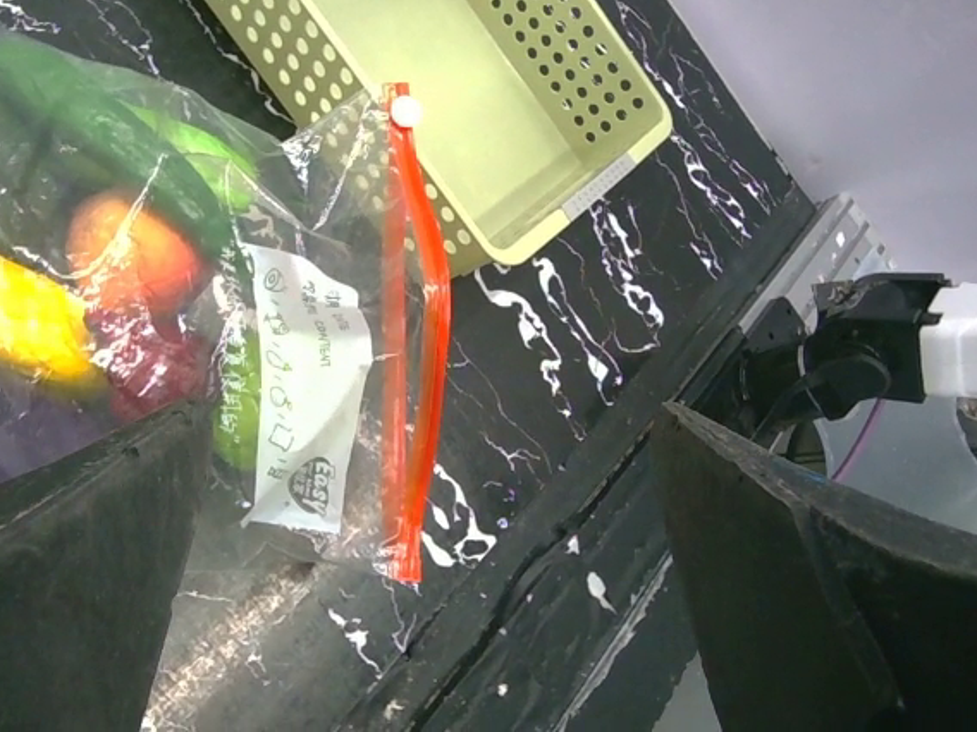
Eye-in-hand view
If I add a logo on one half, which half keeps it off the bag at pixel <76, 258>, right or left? Right.
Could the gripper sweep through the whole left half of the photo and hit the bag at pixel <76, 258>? Yes.
